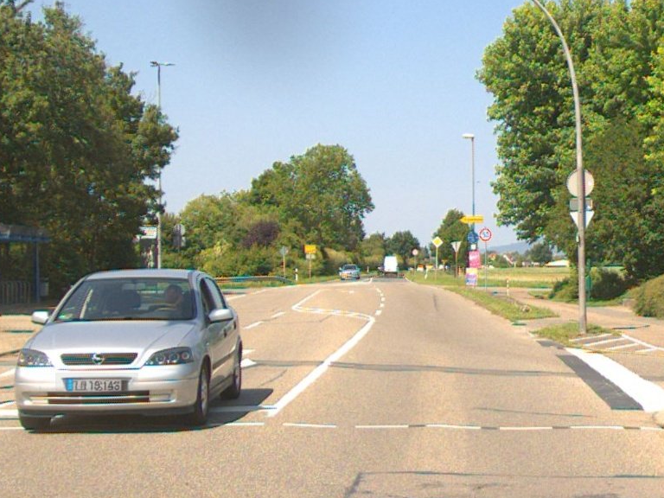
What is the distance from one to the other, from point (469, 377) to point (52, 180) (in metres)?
39.7

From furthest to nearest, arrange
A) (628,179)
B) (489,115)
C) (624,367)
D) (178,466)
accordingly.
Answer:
(489,115) → (628,179) → (624,367) → (178,466)

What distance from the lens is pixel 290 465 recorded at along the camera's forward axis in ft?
34.7

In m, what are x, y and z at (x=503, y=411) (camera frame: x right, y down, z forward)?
(1.77, 1.60, 14.33)

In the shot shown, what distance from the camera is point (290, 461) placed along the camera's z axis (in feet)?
35.3

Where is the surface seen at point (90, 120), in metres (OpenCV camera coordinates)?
(-9.37, -4.78, 56.41)

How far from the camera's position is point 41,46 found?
2069 inches

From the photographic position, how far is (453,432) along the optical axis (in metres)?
12.6

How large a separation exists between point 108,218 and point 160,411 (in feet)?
163

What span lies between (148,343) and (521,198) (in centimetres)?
5610

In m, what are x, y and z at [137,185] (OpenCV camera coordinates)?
(-9.01, -2.81, 66.93)

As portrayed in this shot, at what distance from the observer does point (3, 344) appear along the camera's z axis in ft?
93.7

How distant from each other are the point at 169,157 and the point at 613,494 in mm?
61014

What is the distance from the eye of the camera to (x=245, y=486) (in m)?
9.58

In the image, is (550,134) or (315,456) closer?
(315,456)

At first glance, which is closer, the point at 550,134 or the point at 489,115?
the point at 550,134

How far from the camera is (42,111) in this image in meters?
50.2

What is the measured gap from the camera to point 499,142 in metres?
69.8

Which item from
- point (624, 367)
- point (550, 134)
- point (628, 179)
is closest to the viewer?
point (624, 367)

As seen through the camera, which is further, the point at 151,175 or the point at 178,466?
the point at 151,175

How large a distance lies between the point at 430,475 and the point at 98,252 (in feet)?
202

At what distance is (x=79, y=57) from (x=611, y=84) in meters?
22.4

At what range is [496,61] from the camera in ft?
220
